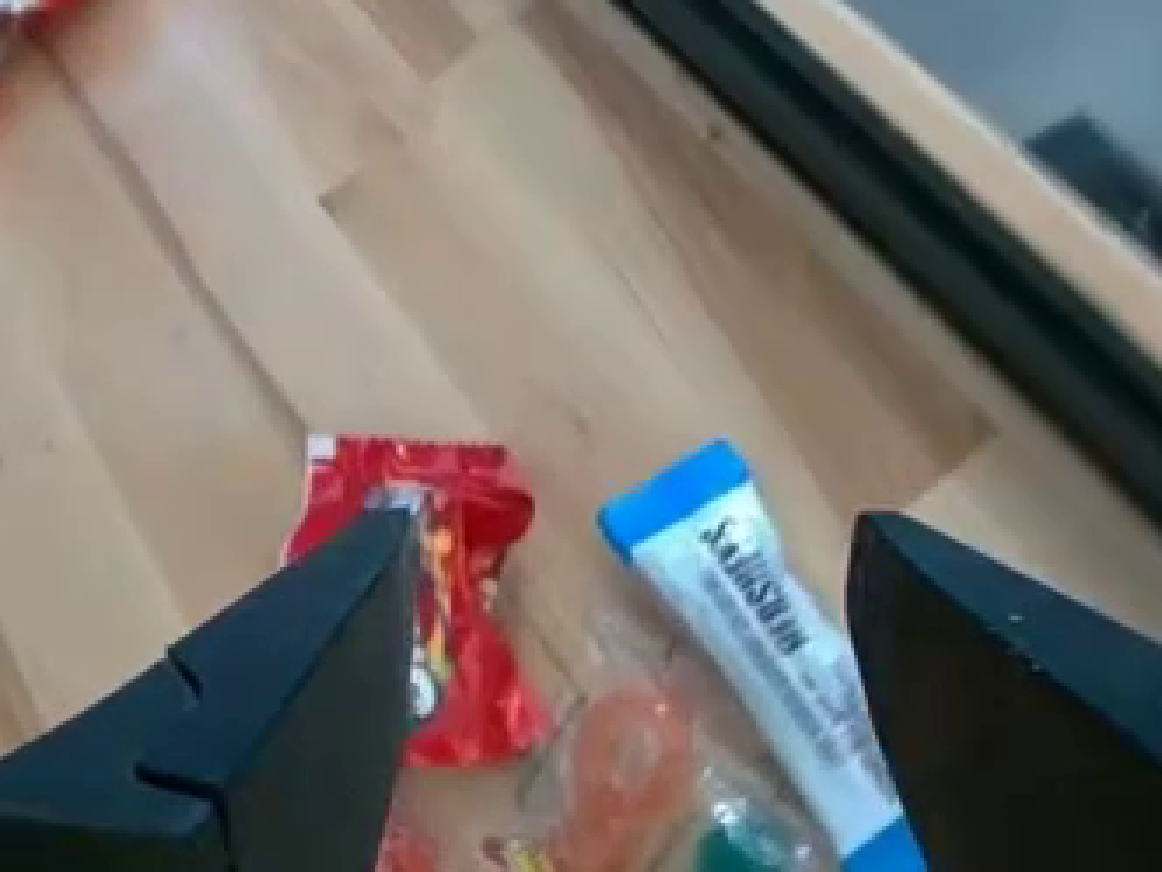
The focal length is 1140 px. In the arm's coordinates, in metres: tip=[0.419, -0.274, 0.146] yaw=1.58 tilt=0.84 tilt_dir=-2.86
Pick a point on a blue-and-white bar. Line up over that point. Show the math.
Blue-and-white bar: at (761, 660)
Where the gripper would land: (795, 750)
Error right in the picture ~ -0.005 m
Error up in the picture ~ 0.017 m
Picture right, in the arm's axes = (cos(yaw), sin(yaw)) = (cos(1.58), sin(1.58)) = (-0.009, 1.000)
Picture up, in the arm's axes = (-sin(yaw), cos(yaw)) = (-1.000, -0.009)
Move = error right * picture right + error up * picture up = -0.005 * (-0.009, 1.000) + 0.017 * (-1.000, -0.009) = (-0.017, -0.005) m
Goal = tip + move = (0.419, -0.274) + (-0.017, -0.005) = (0.402, -0.279) m
Distance to move = sqrt((-0.017)**2 + (-0.005)**2) = 0.018 m
Lined up before the move (within 0.02 m)? 0.018 < 0.02, so yes
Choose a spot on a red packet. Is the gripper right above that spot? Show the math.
Red packet: at (439, 572)
Where the gripper would land: (795, 750)
Error right in the picture ~ -0.071 m
Error up in the picture ~ 0.037 m
Picture right, in the arm's axes = (cos(yaw), sin(yaw)) = (cos(1.58), sin(1.58)) = (-0.009, 1.000)
Picture up, in the arm's axes = (-sin(yaw), cos(yaw)) = (-1.000, -0.009)
Move = error right * picture right + error up * picture up = -0.071 * (-0.009, 1.000) + 0.037 * (-1.000, -0.009) = (-0.036, -0.071) m
Goal = tip + move = (0.419, -0.274) + (-0.036, -0.071) = (0.383, -0.345) m
Distance to move = sqrt((-0.036)**2 + (-0.071)**2) = 0.080 m
Lined up (within 0.02 m)? 0.080 >= 0.02, so no
